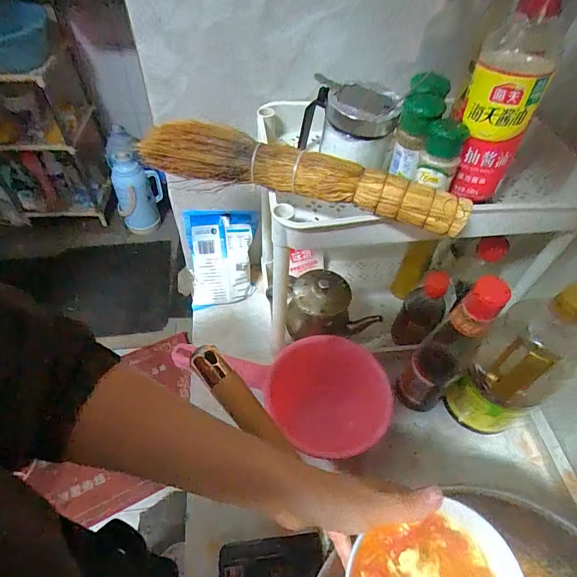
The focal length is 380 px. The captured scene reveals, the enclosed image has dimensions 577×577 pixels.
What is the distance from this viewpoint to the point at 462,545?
11.64 inches

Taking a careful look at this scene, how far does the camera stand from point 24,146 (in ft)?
4.81

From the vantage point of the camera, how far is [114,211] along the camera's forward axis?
1.74m

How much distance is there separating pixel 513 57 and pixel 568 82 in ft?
0.64

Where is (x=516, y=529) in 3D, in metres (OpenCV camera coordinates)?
(0.233, 0.246, 0.392)

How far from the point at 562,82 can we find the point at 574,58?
0.03 metres

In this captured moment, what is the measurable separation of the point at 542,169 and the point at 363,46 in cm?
26.6

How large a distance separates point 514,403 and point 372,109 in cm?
38.1

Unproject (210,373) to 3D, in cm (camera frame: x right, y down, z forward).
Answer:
(-7.9, 8.6, 38.5)

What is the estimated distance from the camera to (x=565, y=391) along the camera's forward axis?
490mm

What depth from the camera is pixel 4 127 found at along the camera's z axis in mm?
1430

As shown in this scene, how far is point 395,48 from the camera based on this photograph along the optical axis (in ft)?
1.60

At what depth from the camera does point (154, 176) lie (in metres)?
1.63

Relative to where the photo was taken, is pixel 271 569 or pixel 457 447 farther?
pixel 457 447

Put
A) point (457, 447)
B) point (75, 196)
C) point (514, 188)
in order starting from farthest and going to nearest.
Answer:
point (75, 196) > point (457, 447) > point (514, 188)

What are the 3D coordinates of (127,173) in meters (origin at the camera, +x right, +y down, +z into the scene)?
(-0.700, -0.498, 1.667)

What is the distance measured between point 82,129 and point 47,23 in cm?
38.2

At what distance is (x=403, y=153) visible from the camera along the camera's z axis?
0.40 m

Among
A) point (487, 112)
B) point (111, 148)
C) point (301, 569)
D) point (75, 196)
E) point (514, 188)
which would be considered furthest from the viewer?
point (75, 196)

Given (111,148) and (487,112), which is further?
(111,148)

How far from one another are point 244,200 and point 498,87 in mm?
351

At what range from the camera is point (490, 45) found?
0.33 m

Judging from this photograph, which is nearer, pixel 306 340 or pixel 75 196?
pixel 306 340
